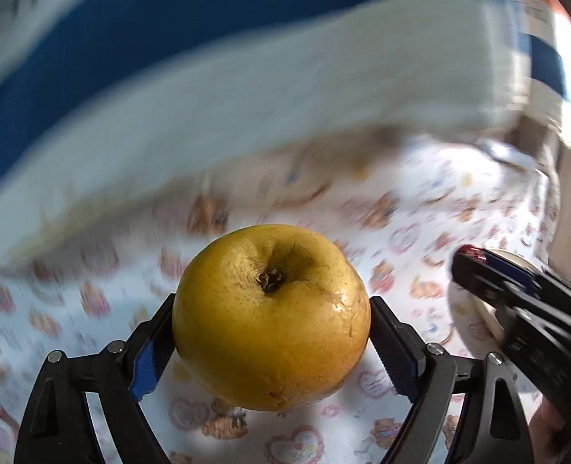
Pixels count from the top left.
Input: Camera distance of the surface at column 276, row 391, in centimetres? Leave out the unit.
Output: 6.6
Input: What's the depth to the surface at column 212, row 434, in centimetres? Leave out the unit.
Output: 10.2
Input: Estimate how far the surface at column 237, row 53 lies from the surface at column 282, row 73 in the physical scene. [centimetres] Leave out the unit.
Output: 2.0
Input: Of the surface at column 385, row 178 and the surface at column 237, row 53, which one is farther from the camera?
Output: surface at column 385, row 178
